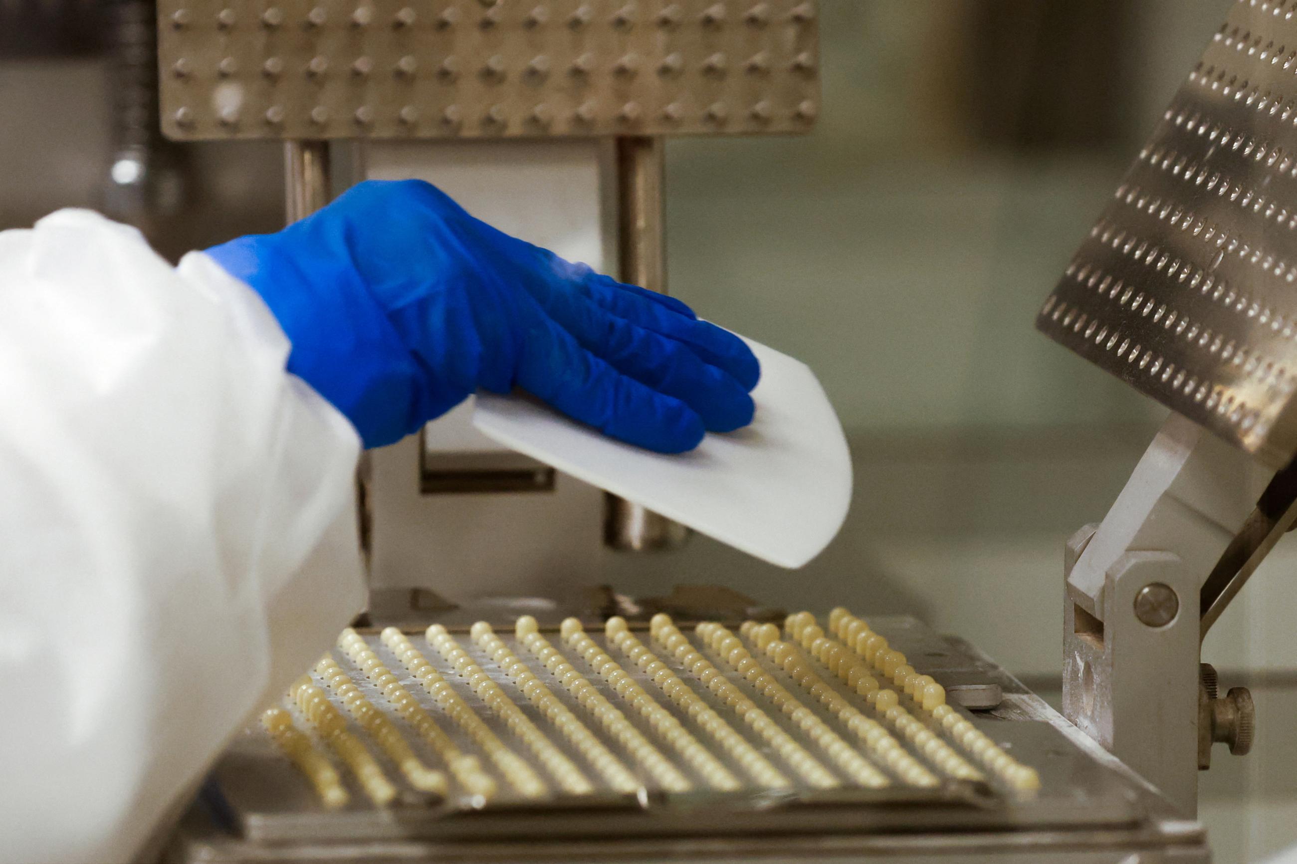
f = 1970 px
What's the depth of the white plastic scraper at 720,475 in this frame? 0.628m
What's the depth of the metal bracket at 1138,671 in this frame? 0.634m
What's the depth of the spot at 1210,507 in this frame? 0.635m
